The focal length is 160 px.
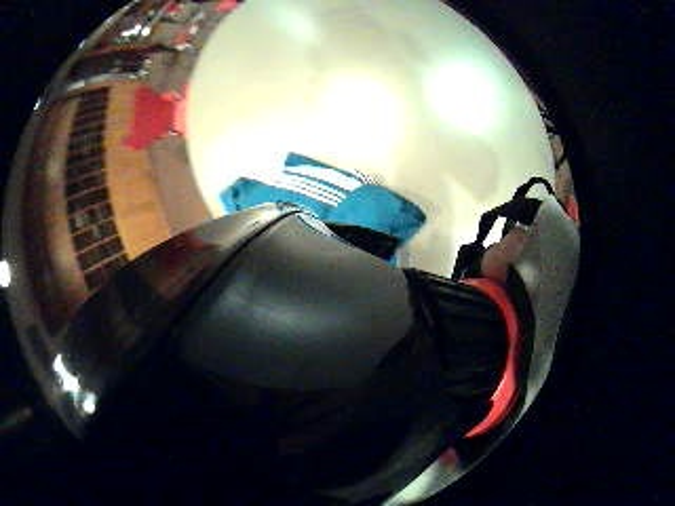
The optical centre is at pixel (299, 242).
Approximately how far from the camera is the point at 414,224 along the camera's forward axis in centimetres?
18.1

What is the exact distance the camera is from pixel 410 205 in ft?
0.587
